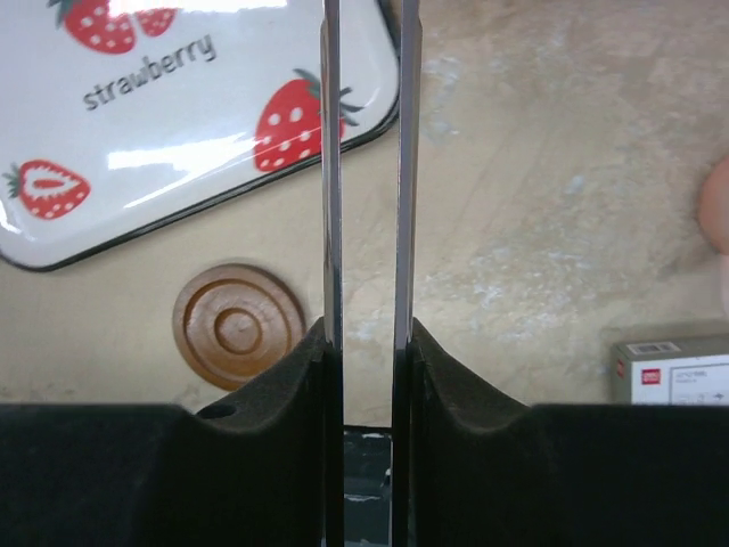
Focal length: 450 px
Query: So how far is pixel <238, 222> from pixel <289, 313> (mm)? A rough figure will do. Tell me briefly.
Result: Approximately 81 mm.
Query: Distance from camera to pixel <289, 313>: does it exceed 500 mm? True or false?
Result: False
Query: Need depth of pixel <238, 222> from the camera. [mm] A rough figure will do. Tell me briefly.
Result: About 348 mm.
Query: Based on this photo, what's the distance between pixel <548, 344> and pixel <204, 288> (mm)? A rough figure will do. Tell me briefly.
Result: My estimate is 276 mm.
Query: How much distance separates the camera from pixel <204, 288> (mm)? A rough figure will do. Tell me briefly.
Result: Around 354 mm.
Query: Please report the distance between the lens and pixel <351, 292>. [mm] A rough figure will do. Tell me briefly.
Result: The depth is 356 mm.
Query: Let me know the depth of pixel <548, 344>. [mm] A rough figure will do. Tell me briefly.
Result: 354 mm, roughly.
